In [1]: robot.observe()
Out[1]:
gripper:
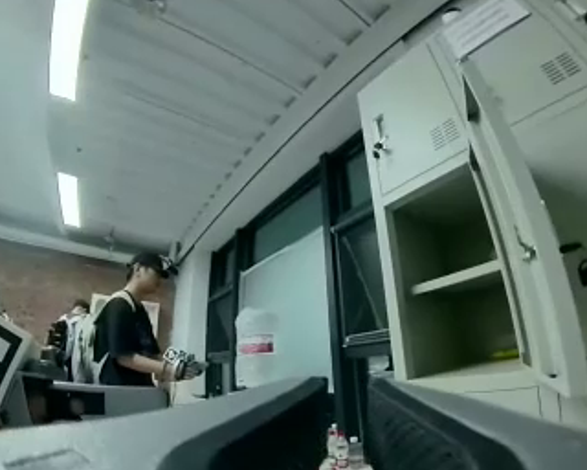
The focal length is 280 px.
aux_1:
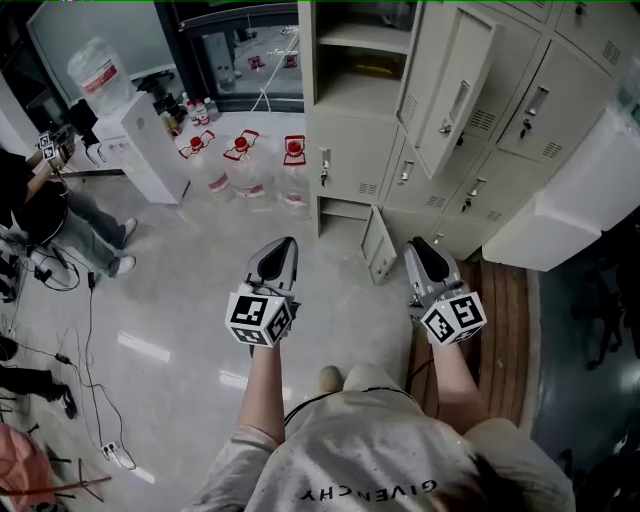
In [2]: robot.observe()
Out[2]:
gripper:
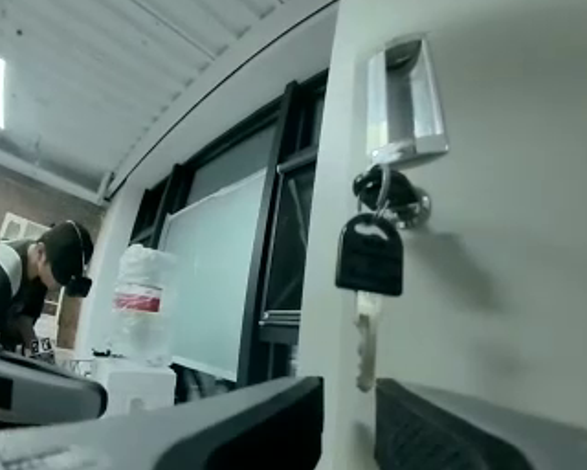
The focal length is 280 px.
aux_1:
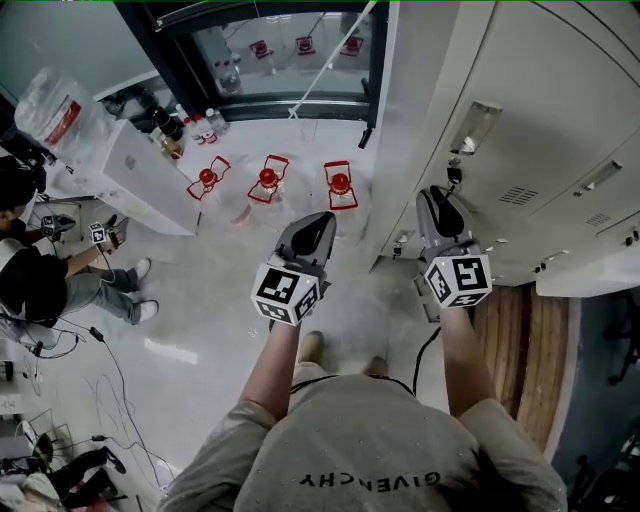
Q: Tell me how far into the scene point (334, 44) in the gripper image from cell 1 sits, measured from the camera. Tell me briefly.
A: 1.73 m or so.
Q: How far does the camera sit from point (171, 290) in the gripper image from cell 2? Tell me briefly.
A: Roughly 1.17 m.
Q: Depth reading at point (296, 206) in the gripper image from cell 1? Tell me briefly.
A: 2.79 m from the camera.
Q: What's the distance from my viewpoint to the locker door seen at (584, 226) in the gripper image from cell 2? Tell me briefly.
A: Roughly 0.07 m.
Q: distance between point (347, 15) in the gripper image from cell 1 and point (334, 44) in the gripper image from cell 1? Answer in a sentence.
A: It's about 0.24 m.
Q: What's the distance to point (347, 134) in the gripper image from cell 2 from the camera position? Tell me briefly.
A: 0.18 m, roughly.
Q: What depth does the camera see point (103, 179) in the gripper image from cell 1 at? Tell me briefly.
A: Around 3.06 m.
